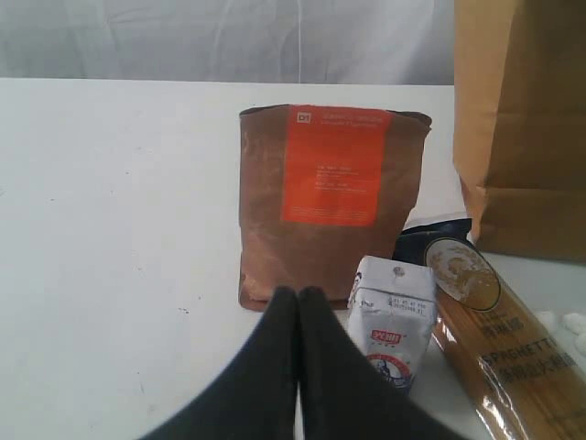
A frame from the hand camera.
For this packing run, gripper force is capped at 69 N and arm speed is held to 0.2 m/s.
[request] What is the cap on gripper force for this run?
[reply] 69 N
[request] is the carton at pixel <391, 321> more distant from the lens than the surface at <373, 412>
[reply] Yes
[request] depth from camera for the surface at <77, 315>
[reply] About 355 millimetres
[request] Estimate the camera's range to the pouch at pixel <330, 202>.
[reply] About 308 millimetres
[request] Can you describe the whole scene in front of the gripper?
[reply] Several packaged items sit on a white surface, including a brown pouch with an orange-red label, a small pale package and a long brown packet with dark lettering. A large brown cardboard-like object stands at the right edge. A dark gripper reaches in from the bottom of the view.
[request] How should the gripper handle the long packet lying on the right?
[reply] Grip gently across its narrow width
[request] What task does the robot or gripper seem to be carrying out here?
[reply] Picking up or sorting packaged groceries
